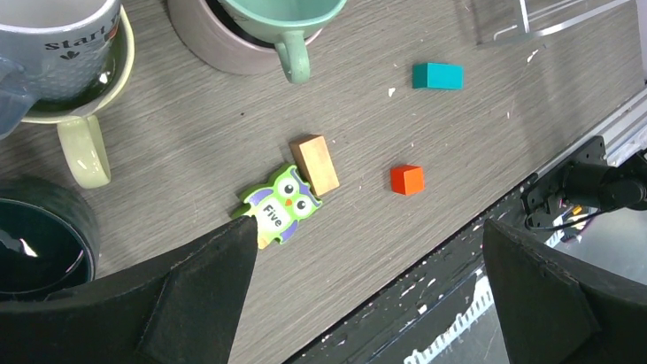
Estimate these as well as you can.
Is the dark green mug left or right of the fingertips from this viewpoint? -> Left
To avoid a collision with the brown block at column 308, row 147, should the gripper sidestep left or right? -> Right
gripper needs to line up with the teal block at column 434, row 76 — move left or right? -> Right
